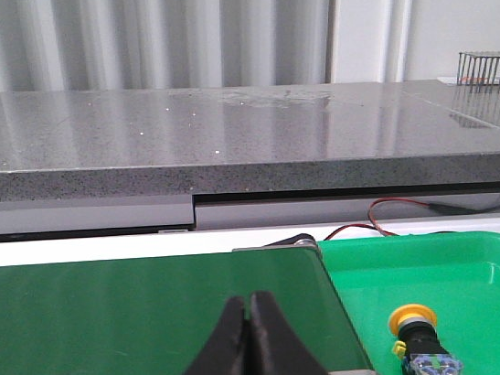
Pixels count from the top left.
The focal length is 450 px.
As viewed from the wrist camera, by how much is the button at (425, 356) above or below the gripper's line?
154 millimeters down
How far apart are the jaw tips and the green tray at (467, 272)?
Approx. 450 millimeters
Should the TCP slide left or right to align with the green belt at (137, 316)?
Left
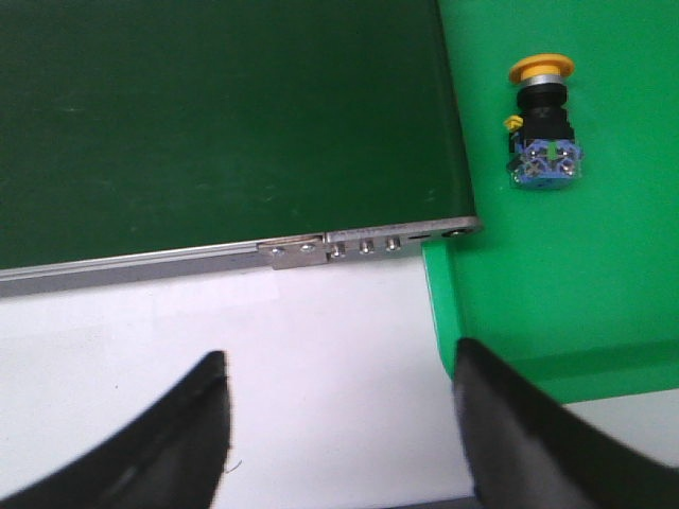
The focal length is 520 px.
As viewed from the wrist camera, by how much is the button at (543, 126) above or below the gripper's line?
24 millimeters up
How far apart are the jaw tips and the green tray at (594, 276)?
Approx. 267 millimeters
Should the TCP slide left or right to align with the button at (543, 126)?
Right
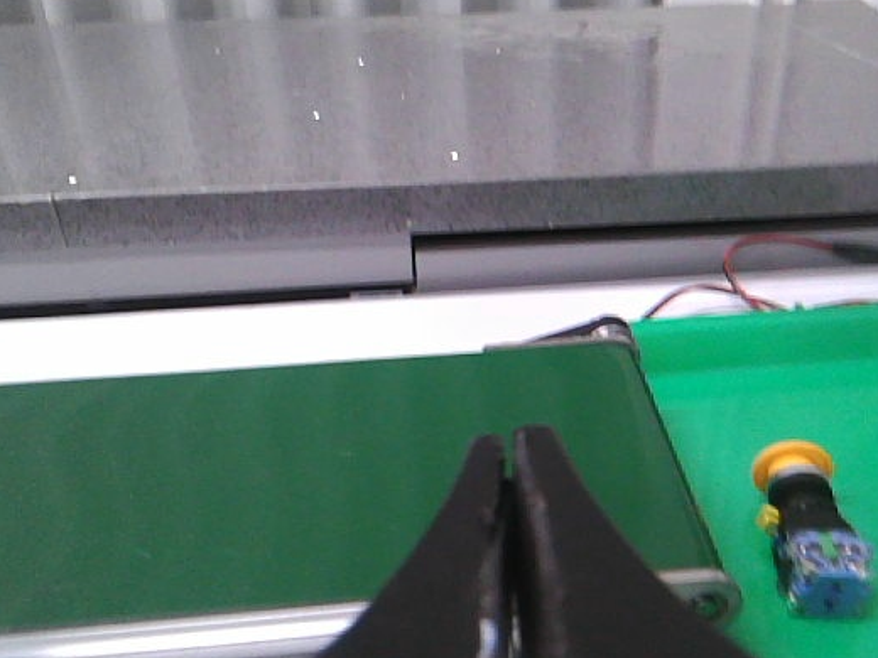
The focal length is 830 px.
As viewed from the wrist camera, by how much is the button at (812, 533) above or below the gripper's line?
166 millimeters down
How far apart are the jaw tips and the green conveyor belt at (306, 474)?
Approx. 254 millimeters
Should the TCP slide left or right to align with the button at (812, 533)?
Right
